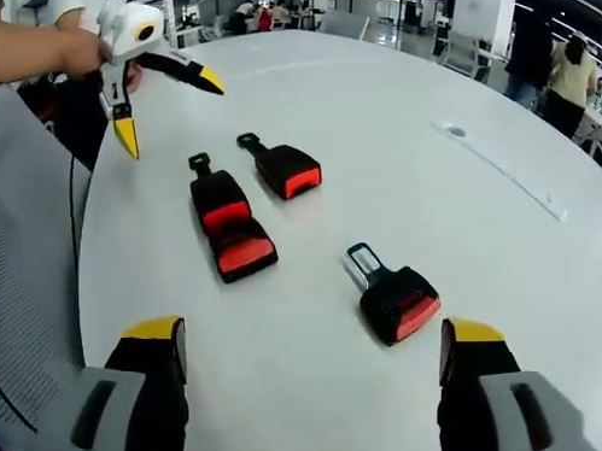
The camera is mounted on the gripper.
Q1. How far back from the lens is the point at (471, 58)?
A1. Around 247.2 cm.

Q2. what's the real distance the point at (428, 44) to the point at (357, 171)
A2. Around 536.7 cm.

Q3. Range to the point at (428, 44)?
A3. Around 360.5 cm.

